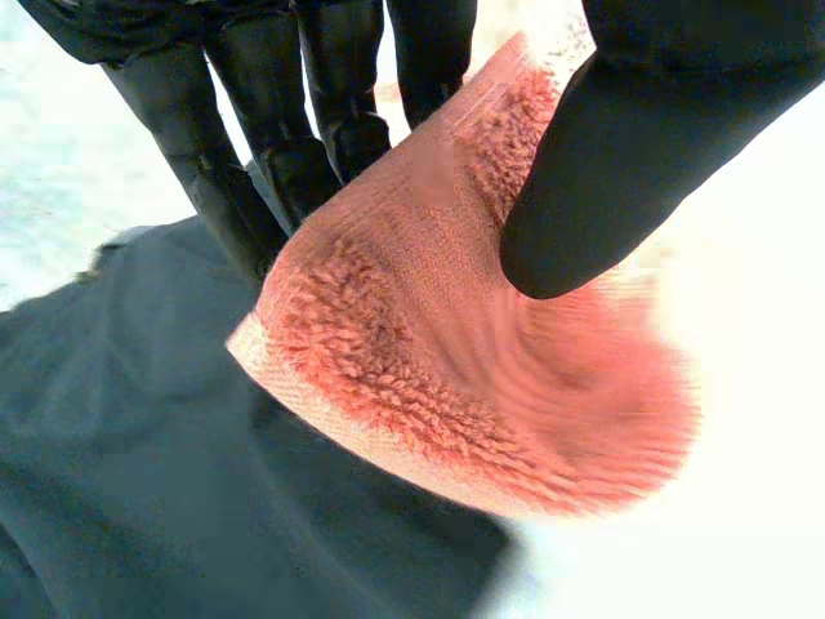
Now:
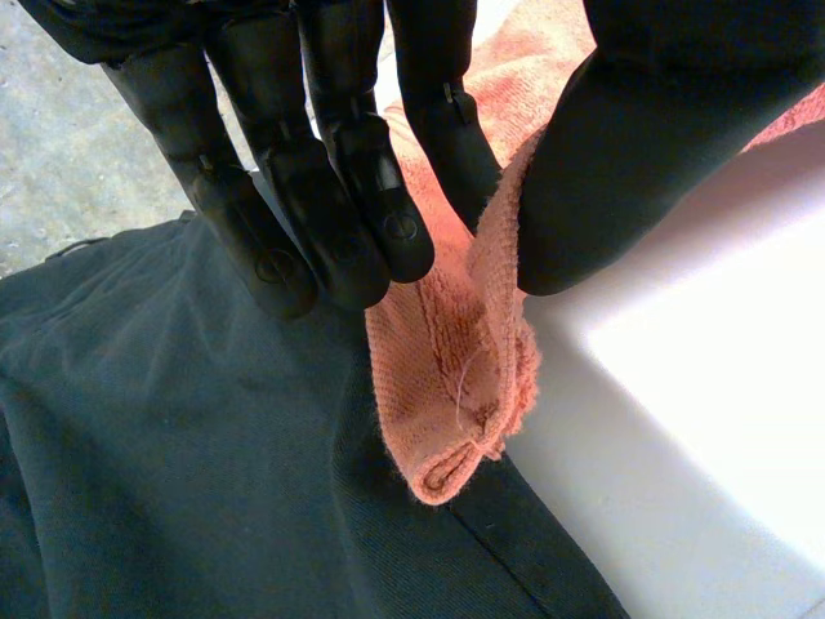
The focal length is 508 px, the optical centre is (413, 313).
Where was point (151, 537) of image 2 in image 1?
[122, 536]
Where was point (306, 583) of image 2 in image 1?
[248, 528]
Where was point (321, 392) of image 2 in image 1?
[229, 391]
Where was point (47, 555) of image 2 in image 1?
[36, 574]
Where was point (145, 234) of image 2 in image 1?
[45, 299]
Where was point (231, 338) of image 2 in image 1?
[153, 370]
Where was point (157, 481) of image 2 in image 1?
[117, 494]
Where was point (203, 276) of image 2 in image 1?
[118, 327]
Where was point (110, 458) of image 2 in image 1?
[71, 488]
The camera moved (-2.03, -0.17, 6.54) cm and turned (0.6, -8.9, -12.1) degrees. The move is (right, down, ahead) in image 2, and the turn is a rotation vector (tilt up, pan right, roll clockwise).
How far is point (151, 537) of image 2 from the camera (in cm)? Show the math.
Match in image 1: (122, 536)
Lens distortion: small
Corrected for the turn = (122, 536) rotated by (-0.6, 8.9, 12.1) degrees = (181, 472)
Shift in y = 472 - 537 = -65 px
Pixels from centre = 472 - 313 = 159 px
Depth = (focal length * move down - pixels from centre * move ahead) / shift = (508 * (-0.17) - 159 * 6.54) / (-65) = (-86.36 - 1039.86) / (-65) = -1126.22 / (-65) = 17.3 cm
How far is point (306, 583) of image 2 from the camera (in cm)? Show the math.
Match in image 1: (248, 528)
Lens distortion: small
Corrected for the turn = (248, 528) rotated by (-0.6, 8.9, 12.1) degrees = (291, 495)
Shift in y = 495 - 583 = -88 px
Pixels from centre = 495 - 313 = 182 px
Depth = (focal length * move down - pixels from centre * move ahead) / shift = (508 * (-0.17) - 182 * 6.54) / (-88) = (-86.36 - 1190.28) / (-88) = -1276.64 / (-88) = 14.5 cm
